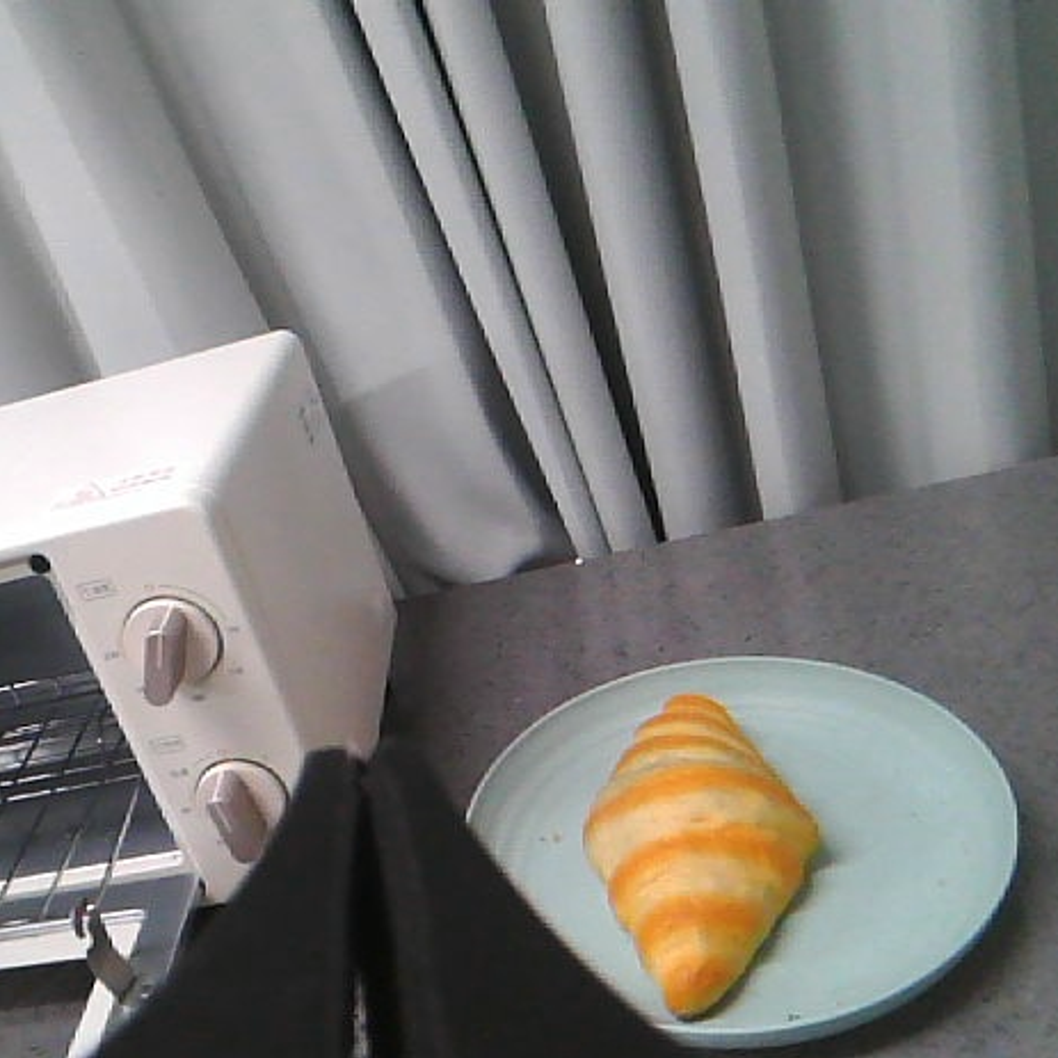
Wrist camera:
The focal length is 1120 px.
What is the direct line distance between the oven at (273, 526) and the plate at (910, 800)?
264 mm

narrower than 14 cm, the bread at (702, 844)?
yes

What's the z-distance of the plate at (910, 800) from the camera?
426 mm

